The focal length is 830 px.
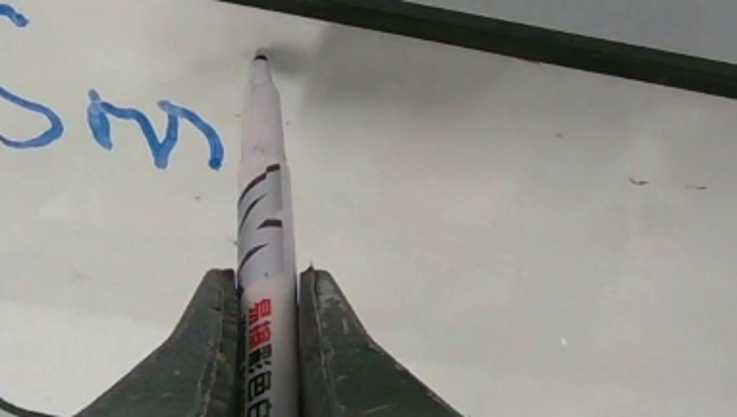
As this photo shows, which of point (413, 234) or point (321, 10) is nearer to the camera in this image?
point (321, 10)

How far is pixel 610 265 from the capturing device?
8.73 inches

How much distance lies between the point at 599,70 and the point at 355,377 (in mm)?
112

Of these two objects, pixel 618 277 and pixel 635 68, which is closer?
pixel 635 68

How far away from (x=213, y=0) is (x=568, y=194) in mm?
96

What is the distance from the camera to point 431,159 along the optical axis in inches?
7.95

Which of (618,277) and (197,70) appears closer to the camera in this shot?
(197,70)

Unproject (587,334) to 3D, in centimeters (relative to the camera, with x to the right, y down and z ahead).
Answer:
(6.0, 3.5, 24.1)

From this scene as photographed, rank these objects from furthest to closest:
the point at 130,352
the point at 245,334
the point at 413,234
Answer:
the point at 130,352
the point at 413,234
the point at 245,334

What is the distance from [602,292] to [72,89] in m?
0.147

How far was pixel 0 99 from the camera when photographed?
0.198 meters

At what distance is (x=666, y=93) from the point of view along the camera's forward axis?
18.4cm

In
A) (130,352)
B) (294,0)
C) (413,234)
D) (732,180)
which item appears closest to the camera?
(294,0)

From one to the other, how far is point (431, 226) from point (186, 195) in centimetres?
6.5

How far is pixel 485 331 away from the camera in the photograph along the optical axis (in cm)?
24.5

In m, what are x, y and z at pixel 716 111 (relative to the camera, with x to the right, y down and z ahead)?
(0.074, -0.021, 0.186)

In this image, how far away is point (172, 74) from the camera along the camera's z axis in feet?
0.620

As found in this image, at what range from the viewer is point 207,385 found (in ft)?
0.289

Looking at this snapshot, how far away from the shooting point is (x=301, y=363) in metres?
0.102

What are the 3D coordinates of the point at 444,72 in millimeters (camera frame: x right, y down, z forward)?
(16, -30, 184)

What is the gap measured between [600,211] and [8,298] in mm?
182

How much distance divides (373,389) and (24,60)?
5.50 inches

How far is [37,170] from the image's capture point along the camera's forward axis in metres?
0.215
